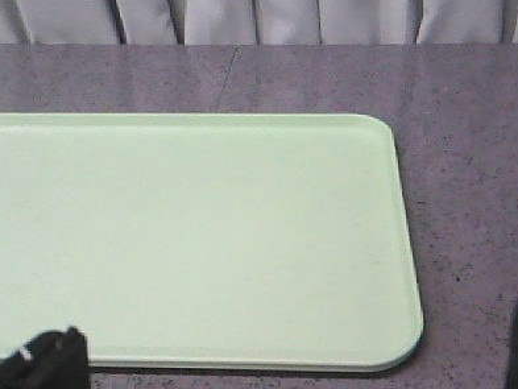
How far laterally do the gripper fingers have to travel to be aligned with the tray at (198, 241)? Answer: 0.060 m to the left
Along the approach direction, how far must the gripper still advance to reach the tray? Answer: 0.298 m
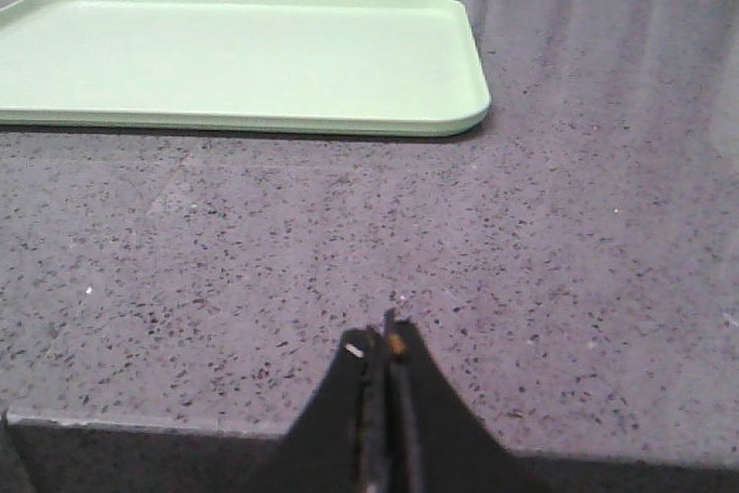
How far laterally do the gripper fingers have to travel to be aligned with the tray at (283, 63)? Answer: 0.066 m to the left
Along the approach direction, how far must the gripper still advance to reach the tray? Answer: 0.338 m
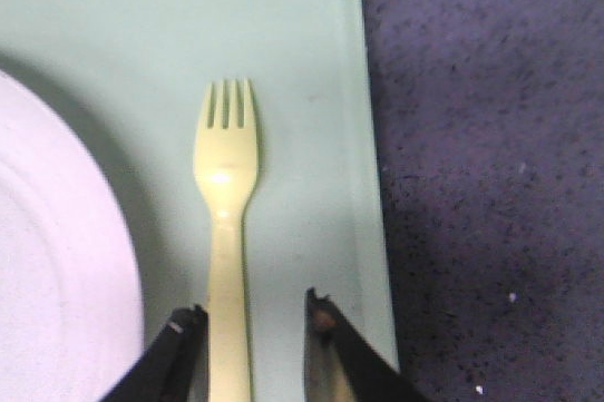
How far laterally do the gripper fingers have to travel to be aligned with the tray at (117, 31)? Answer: 0.057 m to the left
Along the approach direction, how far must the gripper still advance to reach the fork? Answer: 0.114 m
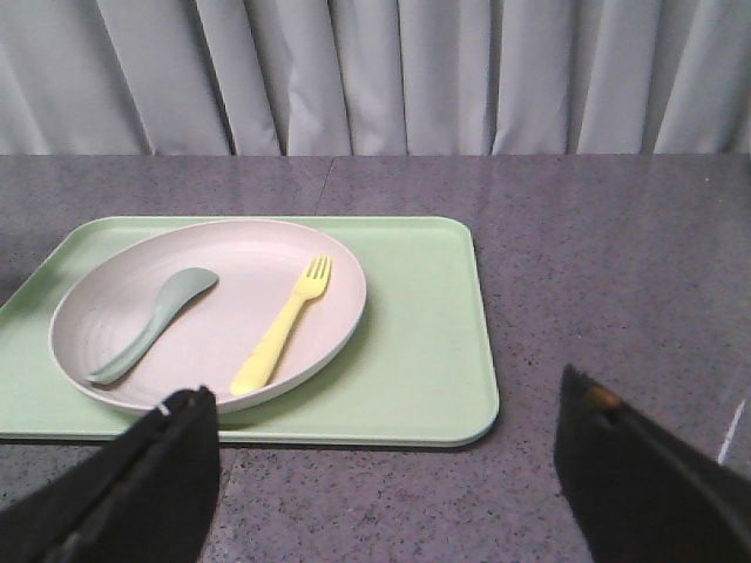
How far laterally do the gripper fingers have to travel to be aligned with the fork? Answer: 0.083 m to the left
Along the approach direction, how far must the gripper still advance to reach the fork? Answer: 0.243 m
